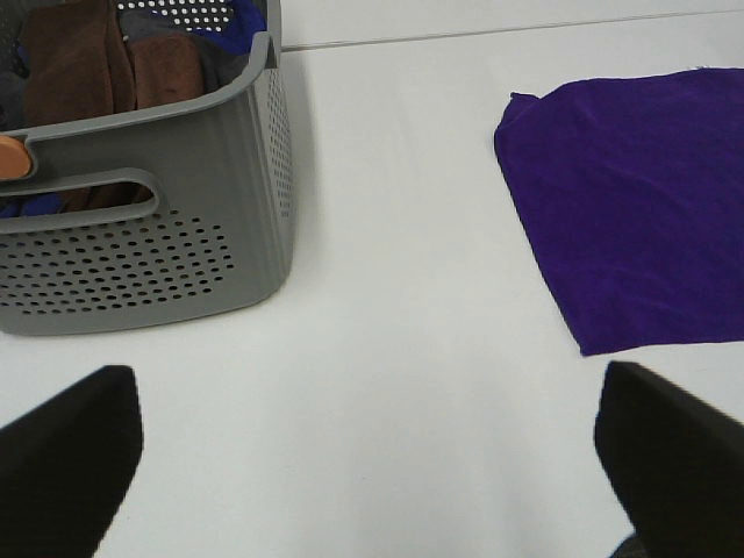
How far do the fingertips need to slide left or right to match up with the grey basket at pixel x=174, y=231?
Left: 118 millimeters.

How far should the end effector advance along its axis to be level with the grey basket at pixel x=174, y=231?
240 millimeters.

